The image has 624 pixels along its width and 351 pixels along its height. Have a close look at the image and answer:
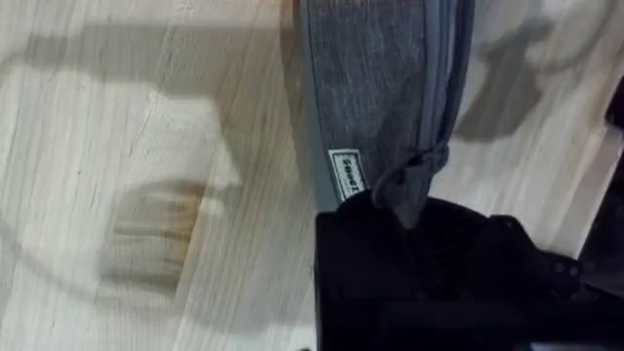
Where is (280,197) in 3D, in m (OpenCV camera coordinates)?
(-0.020, 0.013, 0.247)

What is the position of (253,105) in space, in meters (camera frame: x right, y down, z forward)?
(-0.036, -0.047, 0.229)

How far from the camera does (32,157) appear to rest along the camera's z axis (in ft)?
0.655

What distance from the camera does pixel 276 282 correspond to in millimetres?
259

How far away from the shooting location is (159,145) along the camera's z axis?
21.8cm

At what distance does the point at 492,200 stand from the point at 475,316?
0.226 metres

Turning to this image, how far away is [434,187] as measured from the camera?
28.3 cm

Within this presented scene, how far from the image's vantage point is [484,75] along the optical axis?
276mm

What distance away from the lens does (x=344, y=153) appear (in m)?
0.209

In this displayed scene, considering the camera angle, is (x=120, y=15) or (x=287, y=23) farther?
(x=287, y=23)

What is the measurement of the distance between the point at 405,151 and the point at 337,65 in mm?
59

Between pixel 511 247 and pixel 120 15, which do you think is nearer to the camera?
pixel 511 247

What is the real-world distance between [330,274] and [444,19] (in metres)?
0.118

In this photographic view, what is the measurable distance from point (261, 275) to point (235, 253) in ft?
0.086

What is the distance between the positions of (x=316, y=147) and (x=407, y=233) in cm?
8.9

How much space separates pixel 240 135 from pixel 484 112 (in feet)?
0.633

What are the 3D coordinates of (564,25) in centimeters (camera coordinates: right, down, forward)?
(20.8, -12.5, 28.9)

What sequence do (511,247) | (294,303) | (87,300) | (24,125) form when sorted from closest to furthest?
(511,247), (24,125), (87,300), (294,303)

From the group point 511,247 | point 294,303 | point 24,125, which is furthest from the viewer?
point 294,303

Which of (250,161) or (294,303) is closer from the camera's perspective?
(250,161)

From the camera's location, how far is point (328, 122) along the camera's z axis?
0.205m

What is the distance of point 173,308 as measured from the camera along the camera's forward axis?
0.240 meters

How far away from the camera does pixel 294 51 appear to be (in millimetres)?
230
